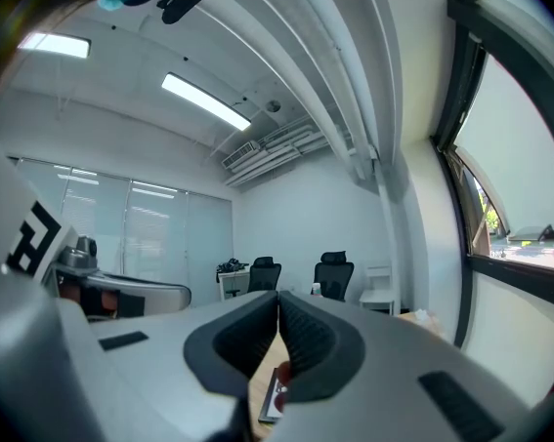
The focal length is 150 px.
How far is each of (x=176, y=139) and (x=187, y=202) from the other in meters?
1.455

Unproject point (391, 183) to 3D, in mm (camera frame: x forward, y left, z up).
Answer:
(1685, -1585, 510)

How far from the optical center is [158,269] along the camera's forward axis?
2060 millimetres

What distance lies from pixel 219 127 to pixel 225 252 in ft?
8.637

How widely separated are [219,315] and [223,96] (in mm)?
2715

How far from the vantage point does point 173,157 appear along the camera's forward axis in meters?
2.493

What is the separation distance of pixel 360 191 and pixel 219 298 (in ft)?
10.966

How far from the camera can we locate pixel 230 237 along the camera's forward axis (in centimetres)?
331.7

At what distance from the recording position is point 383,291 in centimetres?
157.3

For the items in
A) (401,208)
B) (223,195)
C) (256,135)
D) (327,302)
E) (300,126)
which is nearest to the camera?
(327,302)

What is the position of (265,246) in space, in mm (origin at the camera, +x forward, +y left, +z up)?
(3004, 243, -530)

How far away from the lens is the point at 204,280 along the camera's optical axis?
104.10 inches

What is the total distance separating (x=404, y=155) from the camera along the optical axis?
83.3cm

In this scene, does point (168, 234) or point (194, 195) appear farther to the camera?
point (194, 195)

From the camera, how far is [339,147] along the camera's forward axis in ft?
4.050

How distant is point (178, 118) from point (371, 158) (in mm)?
3221

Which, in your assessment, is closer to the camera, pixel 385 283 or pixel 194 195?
pixel 385 283

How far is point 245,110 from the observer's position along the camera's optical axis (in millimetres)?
2079

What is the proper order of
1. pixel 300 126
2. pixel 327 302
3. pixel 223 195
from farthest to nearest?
pixel 223 195, pixel 300 126, pixel 327 302

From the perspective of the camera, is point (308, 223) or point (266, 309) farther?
point (308, 223)

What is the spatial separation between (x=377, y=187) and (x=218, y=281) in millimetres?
3028

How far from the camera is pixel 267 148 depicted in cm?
258.2

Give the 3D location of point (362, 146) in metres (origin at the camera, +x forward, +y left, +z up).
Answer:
(1.164, -0.808, 0.696)
